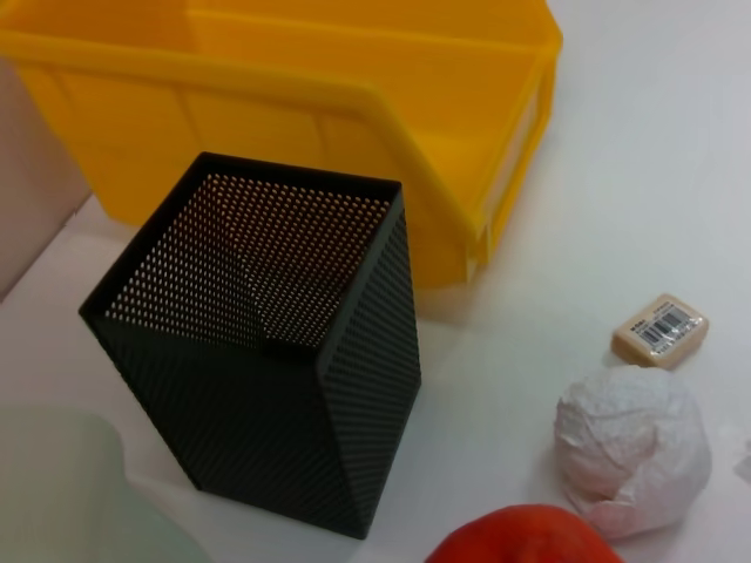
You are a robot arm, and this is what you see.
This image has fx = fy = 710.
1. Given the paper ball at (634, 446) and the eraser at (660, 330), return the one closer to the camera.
the paper ball
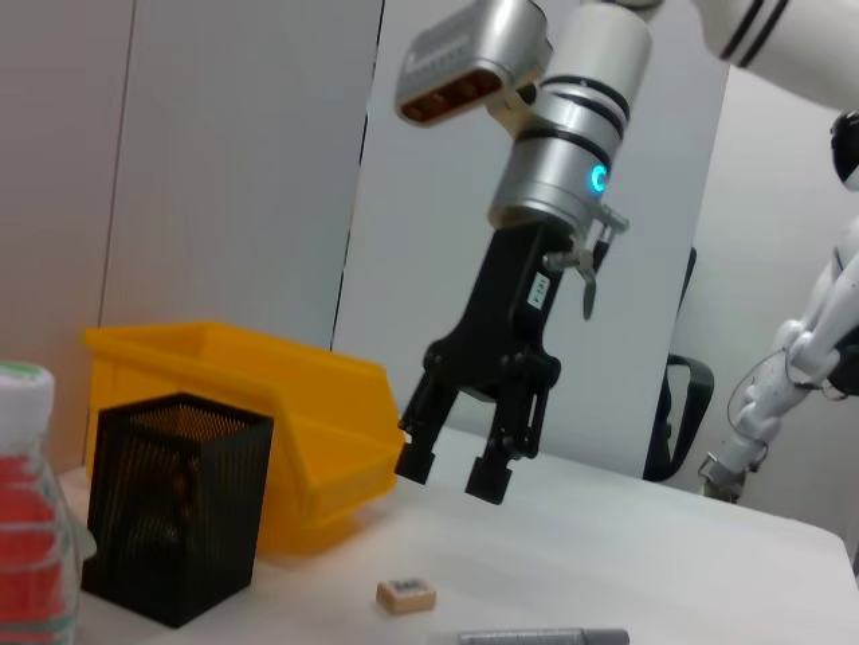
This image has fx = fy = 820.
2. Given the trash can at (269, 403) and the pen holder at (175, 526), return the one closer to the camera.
the pen holder
